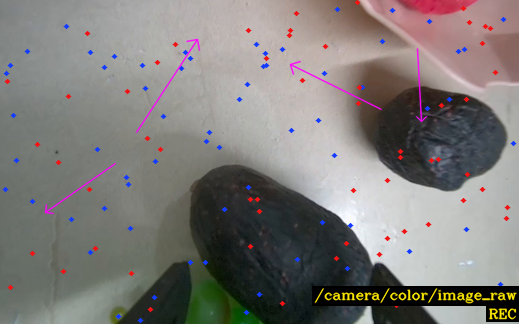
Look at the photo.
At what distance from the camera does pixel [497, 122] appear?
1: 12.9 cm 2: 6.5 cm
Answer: 1
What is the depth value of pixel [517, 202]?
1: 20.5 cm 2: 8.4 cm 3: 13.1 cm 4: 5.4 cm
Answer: 1
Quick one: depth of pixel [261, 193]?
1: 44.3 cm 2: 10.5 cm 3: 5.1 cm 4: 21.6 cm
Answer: 2
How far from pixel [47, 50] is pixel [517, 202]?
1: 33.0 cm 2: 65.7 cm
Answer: 1
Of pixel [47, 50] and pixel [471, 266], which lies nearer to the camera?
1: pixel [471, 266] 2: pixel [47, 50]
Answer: 2
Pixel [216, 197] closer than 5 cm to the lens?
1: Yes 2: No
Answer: 2
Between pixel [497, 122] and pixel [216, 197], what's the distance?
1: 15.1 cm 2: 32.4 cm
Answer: 1
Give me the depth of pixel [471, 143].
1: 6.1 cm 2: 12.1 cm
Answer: 2
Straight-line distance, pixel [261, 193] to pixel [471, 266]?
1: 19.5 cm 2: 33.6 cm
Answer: 1
